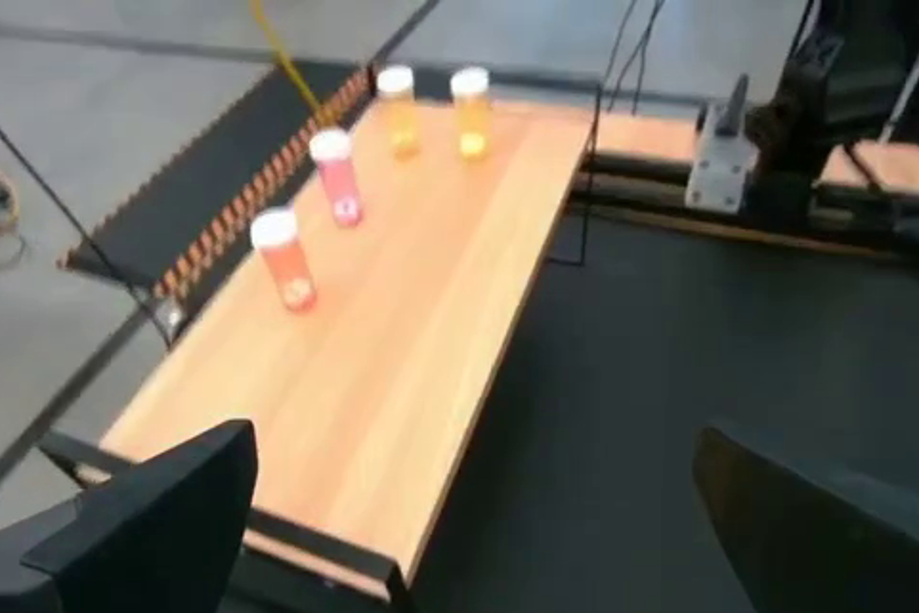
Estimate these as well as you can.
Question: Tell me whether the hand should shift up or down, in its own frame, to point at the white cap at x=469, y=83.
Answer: Up.

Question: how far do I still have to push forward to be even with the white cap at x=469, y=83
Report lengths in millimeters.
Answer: About 384 mm.

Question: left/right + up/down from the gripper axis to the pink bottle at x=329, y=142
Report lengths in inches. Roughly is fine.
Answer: 3 in left and 2 in up.

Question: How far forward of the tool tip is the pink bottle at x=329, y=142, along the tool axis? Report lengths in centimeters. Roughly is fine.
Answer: About 33 cm.

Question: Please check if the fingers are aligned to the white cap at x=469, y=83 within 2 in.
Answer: No.

